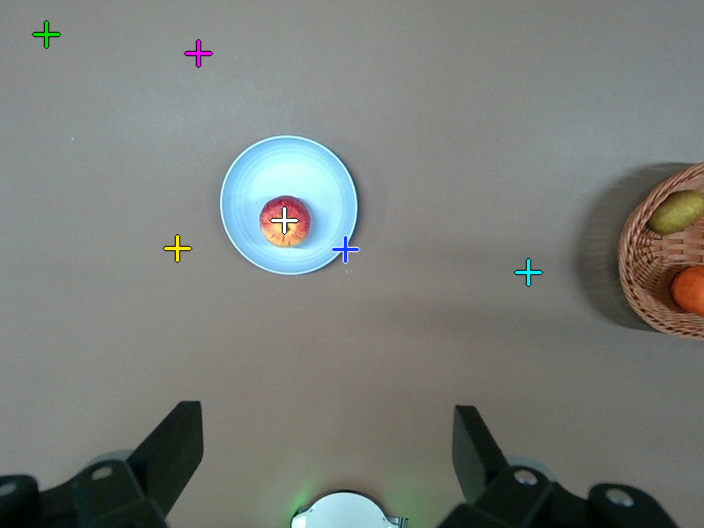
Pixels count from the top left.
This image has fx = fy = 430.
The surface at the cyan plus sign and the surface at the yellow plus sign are 540 millimetres apart.
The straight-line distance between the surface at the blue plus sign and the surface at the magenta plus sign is 350 millimetres.
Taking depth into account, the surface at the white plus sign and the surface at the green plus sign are 435 millimetres apart.
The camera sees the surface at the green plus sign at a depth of 603 millimetres.
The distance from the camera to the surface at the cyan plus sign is 646 millimetres.
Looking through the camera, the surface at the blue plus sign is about 649 millimetres away.
